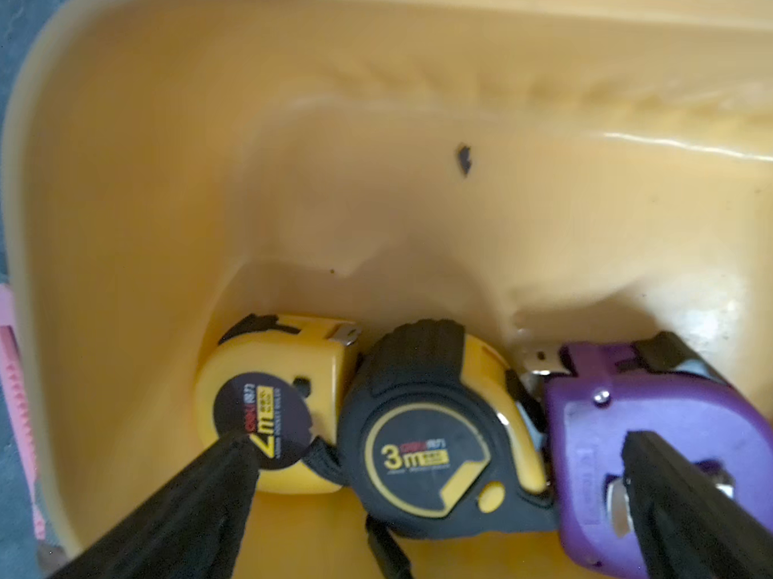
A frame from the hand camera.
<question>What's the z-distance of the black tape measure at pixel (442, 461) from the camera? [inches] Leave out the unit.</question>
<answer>4.5</answer>
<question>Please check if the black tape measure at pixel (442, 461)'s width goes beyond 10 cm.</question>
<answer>no</answer>
